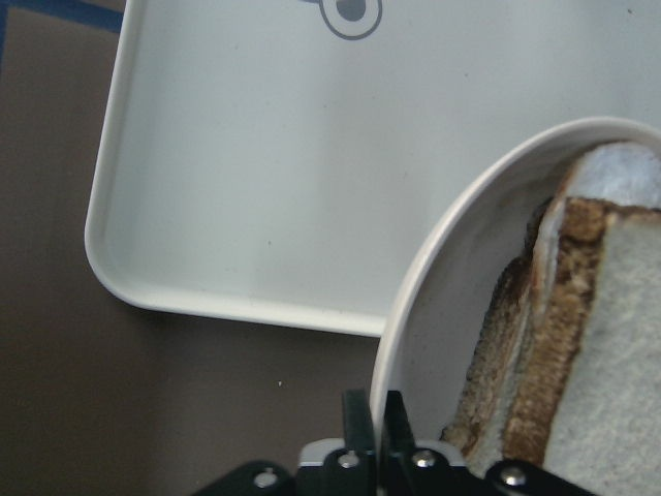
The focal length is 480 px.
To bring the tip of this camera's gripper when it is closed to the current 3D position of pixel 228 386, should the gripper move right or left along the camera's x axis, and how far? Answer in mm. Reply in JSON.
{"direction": "left", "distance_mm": 65}

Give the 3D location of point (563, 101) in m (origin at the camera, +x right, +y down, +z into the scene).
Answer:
(0.138, -0.089, 0.286)

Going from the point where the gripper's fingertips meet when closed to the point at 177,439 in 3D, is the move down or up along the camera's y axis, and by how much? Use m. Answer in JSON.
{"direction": "down", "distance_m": 0.036}

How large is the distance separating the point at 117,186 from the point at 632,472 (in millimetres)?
242

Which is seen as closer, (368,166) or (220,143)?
(220,143)

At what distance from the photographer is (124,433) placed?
227 millimetres

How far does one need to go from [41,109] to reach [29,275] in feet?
0.24

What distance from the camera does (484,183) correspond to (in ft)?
0.52

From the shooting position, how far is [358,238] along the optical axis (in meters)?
0.26

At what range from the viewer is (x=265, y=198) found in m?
0.24

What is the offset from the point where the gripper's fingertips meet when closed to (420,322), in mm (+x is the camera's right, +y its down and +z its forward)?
(19, -31, 12)

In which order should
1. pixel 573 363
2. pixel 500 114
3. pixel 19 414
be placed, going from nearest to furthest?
pixel 573 363 → pixel 19 414 → pixel 500 114

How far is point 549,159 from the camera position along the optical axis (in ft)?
0.56

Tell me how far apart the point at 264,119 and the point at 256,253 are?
66mm

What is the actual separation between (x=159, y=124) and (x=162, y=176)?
0.078ft

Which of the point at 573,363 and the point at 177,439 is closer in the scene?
the point at 573,363

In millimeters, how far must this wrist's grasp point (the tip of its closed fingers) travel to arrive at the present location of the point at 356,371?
104

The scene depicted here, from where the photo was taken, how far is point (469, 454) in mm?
165

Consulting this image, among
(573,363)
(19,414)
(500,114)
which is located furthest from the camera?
(500,114)

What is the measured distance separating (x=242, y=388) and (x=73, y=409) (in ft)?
0.25

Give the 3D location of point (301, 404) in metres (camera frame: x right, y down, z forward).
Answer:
(-0.017, 0.082, 0.256)

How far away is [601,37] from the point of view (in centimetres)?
29.1

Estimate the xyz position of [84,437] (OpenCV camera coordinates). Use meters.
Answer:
(-0.116, 0.087, 0.222)

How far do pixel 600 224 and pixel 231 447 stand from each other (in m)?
0.20

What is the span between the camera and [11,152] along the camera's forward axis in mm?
205

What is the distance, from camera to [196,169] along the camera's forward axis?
22.8cm

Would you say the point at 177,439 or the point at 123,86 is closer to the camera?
the point at 123,86
